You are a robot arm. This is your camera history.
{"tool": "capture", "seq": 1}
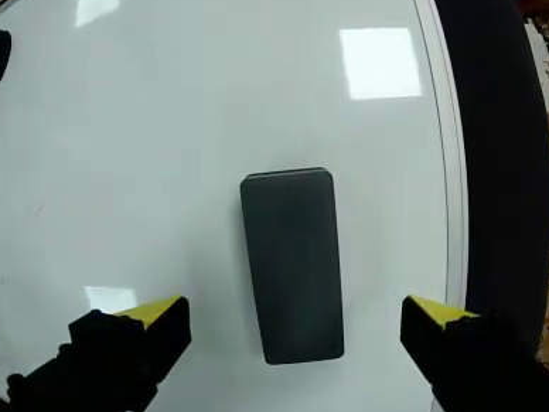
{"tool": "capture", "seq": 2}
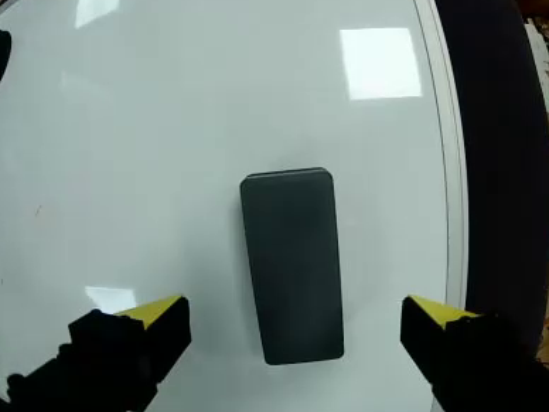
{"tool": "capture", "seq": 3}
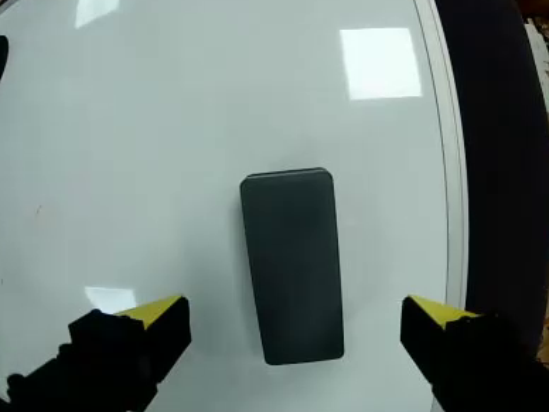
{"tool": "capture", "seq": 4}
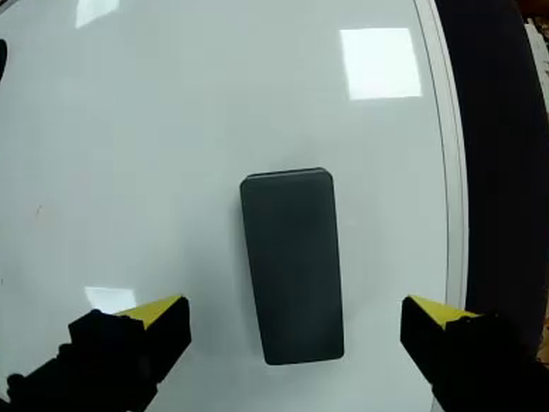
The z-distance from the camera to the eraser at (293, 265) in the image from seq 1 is 150 millimetres.
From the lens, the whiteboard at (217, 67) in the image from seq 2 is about 181 millimetres away.
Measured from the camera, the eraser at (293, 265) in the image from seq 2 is 149 millimetres away.
